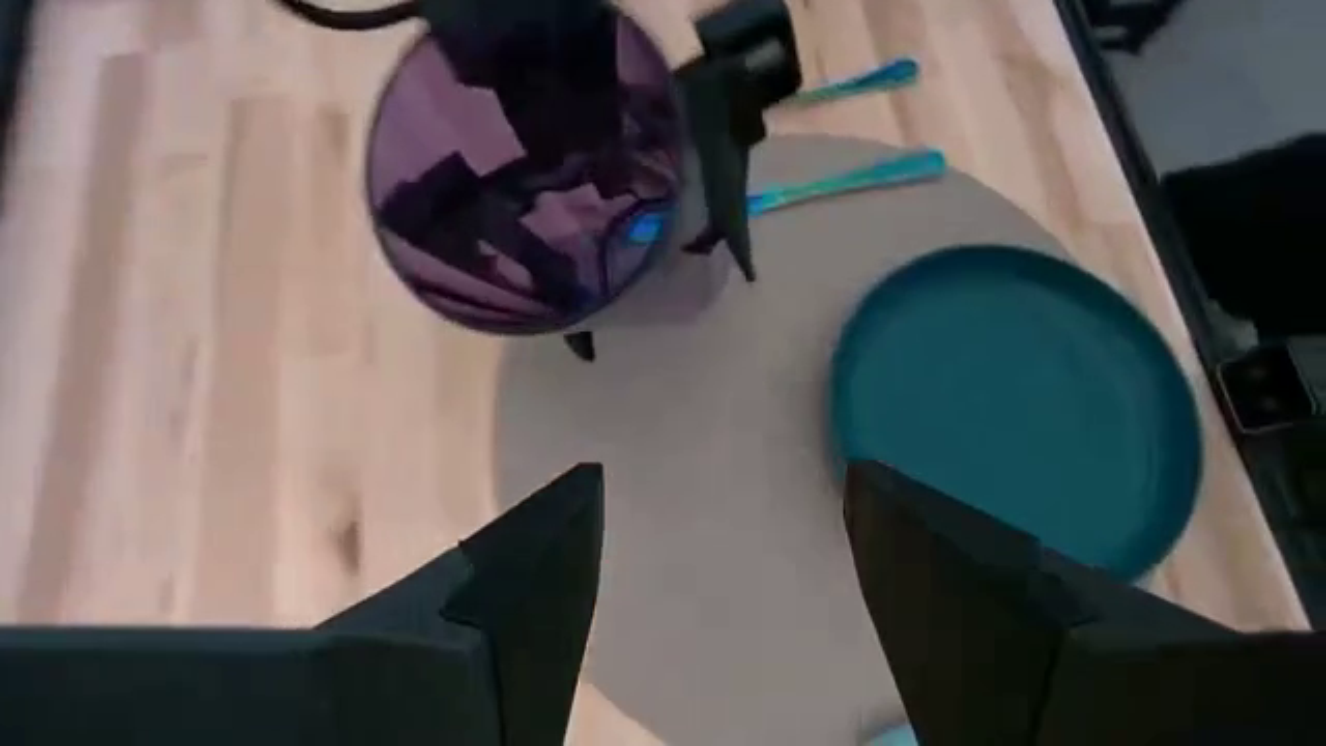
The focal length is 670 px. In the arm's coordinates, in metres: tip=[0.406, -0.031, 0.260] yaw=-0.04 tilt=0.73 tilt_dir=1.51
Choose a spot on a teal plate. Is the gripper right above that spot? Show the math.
Teal plate: at (1010, 392)
Going straight down, the gripper lands at: (680, 602)
Error right in the image ≈ 0.189 m
Error up in the image ≈ 0.112 m
Image right, in the arm's axes = (cos(yaw), sin(yaw)) = (cos(-0.04), sin(-0.04)) = (0.999, -0.040)
Image up, in the arm's axes = (-sin(yaw), cos(yaw)) = (0.040, 0.999)
Move = error right × image right + error up × image up = 0.189 × (0.999, -0.040) + 0.112 × (0.040, 0.999) = (0.193, 0.104) m
Goal = tip + move = (0.406, -0.031) + (0.193, 0.104) = (0.599, 0.073) m
Length of the move = √(0.193² + 0.104²) = 0.219 m
Lined up (within 0.02 m)? 0.219 ≥ 0.02, so no
